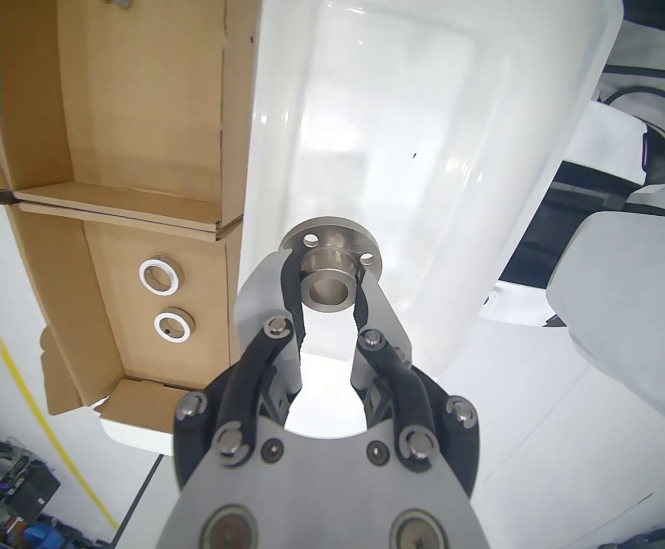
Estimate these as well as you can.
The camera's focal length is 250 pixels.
Depth to the grey metal flanged bushing seen at (333, 244), please.
13.3 centimeters
Is the spot at pixel (386, 433) nearer to the camera than the spot at pixel (286, 155), or the other way round?
the spot at pixel (386, 433)
Determine whether the spot at pixel (286, 31) or the spot at pixel (410, 242) is closer to the camera.
the spot at pixel (286, 31)
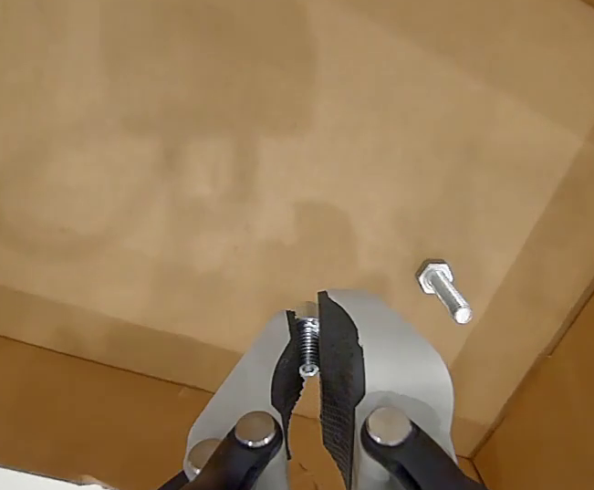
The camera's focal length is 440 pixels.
Depth to the loose bolt seen at (442, 289), please.
16.6 centimeters
Is the spot at pixel (376, 420) nearer to the camera than the small silver threaded bolt seen at (307, 344), or the other way round?
the spot at pixel (376, 420)
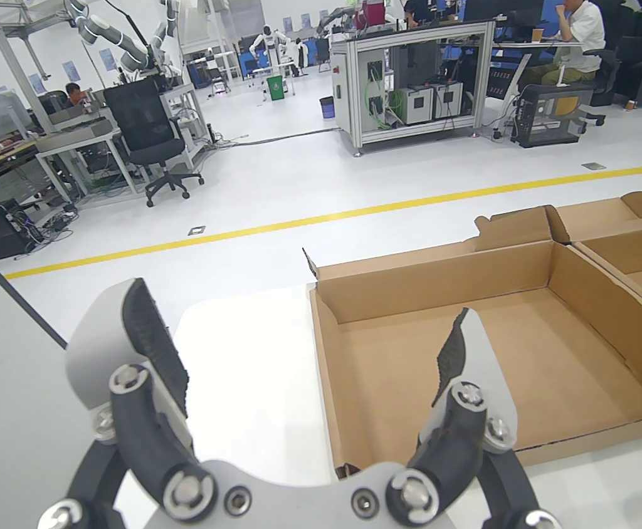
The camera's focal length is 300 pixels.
Depth to the spot at pixel (397, 178), please.
250.7 centimeters
Is the spot at pixel (329, 186) nearer to the camera than the bench seen at (252, 371), or the other way round?
the bench seen at (252, 371)
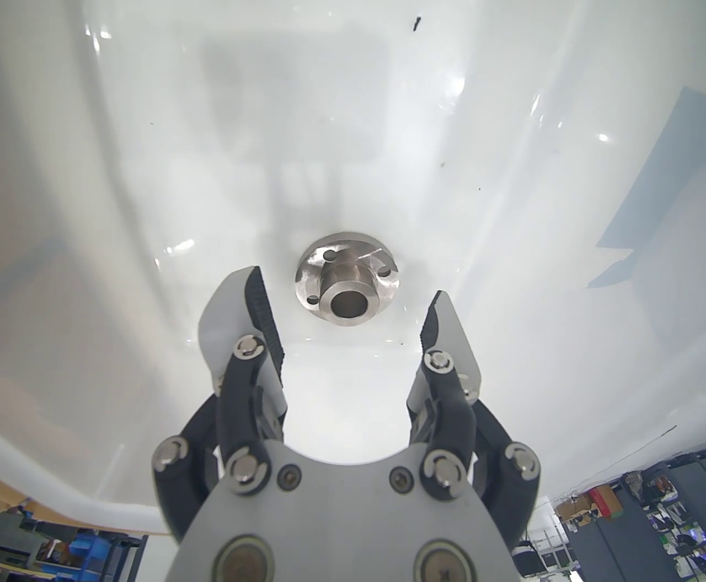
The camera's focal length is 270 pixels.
Depth to the spot at pixel (444, 311), please.
11.6 centimeters
Is the steel flange hub seen at (347, 281) nearer to the camera than the spot at pixel (628, 325), or the other way round?
the steel flange hub seen at (347, 281)
